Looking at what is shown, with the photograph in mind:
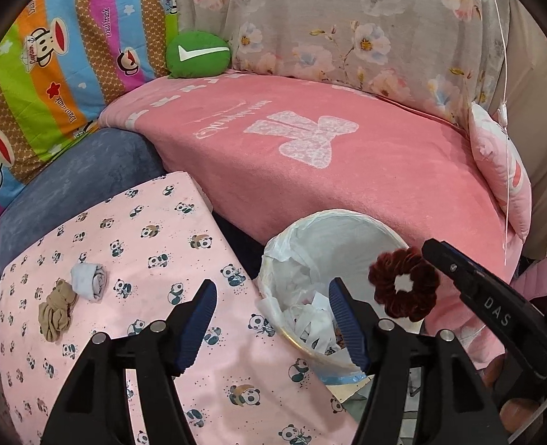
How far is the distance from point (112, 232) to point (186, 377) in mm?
285

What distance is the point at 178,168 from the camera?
0.585m

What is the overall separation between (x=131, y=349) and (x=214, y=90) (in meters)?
0.855

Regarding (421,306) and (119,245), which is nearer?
(421,306)

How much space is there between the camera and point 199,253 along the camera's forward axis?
12.22 inches

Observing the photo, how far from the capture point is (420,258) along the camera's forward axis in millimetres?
154

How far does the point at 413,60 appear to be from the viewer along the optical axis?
1.713 ft

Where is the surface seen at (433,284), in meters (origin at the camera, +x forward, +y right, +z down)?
(0.145, 0.135, 0.052)

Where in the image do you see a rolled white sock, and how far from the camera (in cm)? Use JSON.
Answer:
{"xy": [89, 279], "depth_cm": 22.6}

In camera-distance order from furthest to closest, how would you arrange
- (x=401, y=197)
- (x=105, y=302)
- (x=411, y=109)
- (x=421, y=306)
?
(x=411, y=109)
(x=401, y=197)
(x=105, y=302)
(x=421, y=306)

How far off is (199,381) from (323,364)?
14.3 cm

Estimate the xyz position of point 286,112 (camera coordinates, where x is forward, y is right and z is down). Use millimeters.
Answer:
(554, 35, -302)

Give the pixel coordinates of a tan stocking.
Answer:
(56, 311)

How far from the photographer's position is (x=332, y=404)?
7.08 inches

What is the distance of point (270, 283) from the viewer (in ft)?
0.880

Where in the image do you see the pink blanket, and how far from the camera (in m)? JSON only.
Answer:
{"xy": [358, 169], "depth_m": 0.394}

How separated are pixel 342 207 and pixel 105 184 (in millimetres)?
667

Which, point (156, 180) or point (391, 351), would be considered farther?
point (156, 180)

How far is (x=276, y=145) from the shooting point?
422 millimetres

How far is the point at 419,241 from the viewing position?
312 mm
